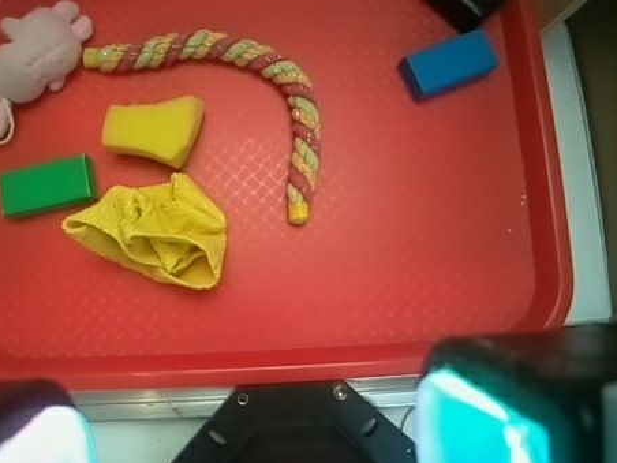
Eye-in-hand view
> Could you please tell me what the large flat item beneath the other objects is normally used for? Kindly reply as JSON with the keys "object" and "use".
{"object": "tray", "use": "holding or carrying items"}
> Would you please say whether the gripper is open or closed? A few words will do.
The gripper is open.
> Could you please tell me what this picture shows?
A red tray holds a twisted rope-like item, green and blue blocks, a yellow wedge-shaped piece, a crumpled yellow cloth-like item and a pale pink soft toy, with parts of a gripper visible at the bottom.
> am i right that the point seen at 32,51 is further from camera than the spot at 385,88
No.
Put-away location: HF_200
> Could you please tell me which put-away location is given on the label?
The put-away location is HF_200.
